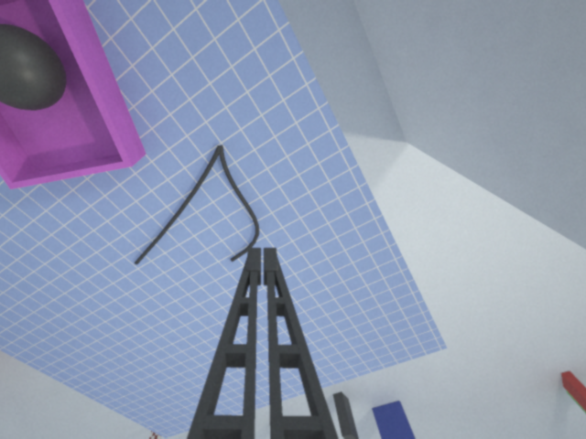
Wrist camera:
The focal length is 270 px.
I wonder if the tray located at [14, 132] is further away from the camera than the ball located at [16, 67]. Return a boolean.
true
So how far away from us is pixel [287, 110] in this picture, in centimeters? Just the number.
29.2
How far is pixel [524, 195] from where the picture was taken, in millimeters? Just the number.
667
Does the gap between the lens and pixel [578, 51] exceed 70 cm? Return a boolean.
false
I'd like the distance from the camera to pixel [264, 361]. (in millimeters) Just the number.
526
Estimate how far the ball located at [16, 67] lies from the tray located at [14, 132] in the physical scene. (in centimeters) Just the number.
11.9
